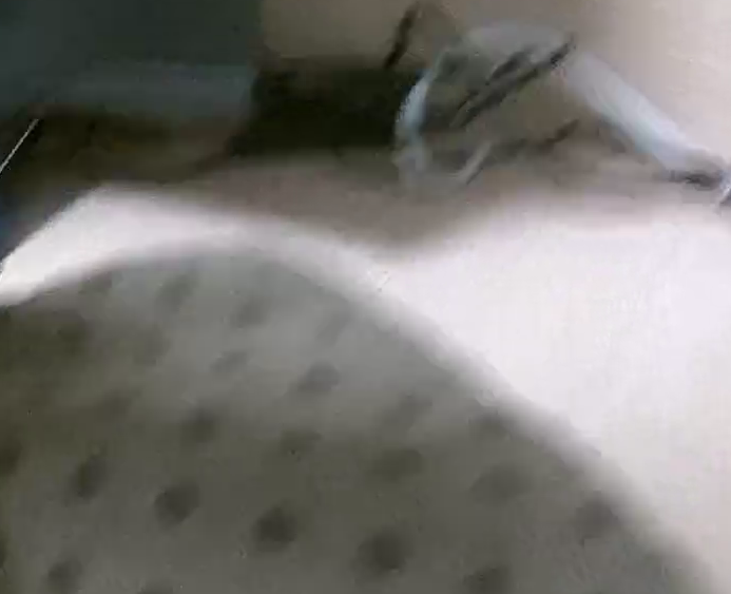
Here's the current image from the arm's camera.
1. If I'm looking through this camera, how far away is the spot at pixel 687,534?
24.5 centimeters or so.
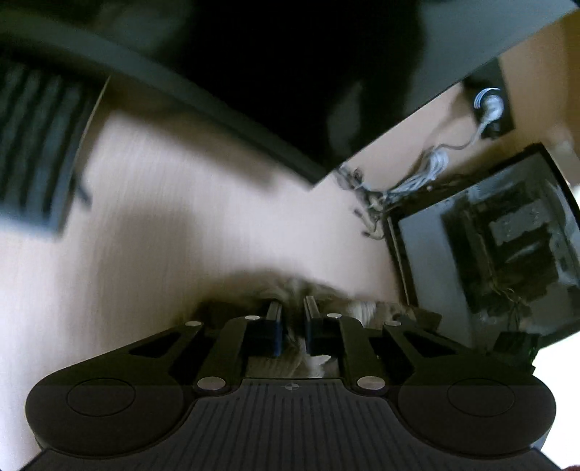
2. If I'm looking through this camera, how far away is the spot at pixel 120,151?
20.2 centimeters or so.
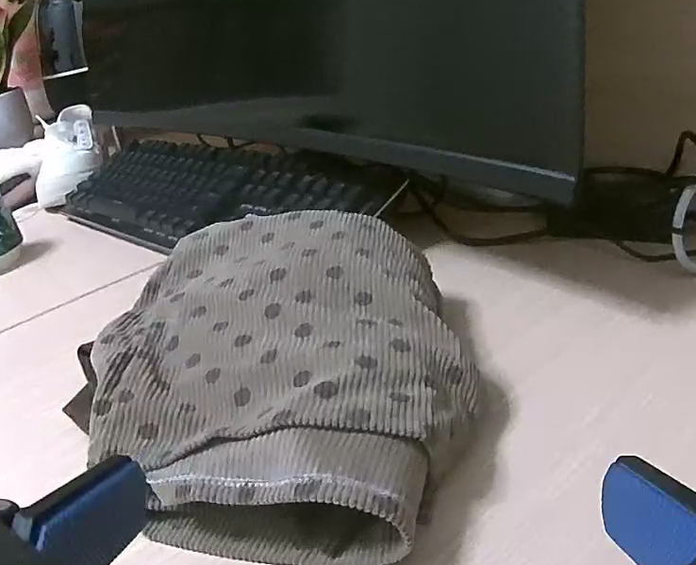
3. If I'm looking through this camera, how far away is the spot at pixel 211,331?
37.6 centimeters or so.
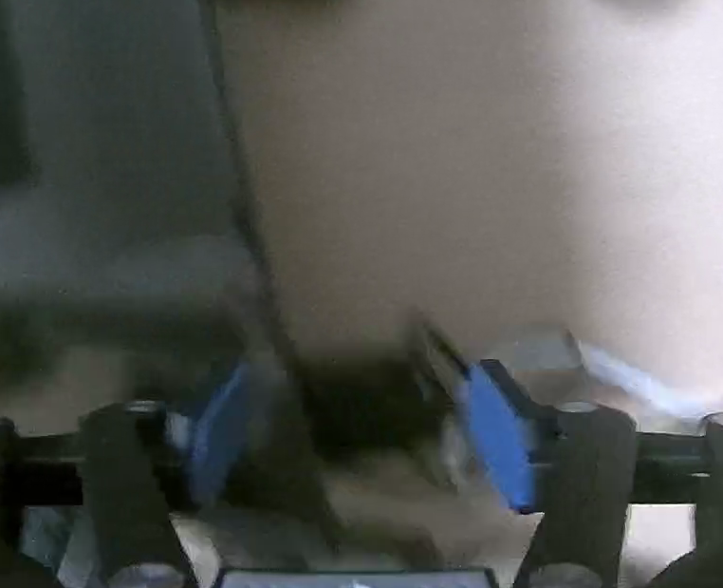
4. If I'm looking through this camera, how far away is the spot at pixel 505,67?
37.4 centimeters or so.
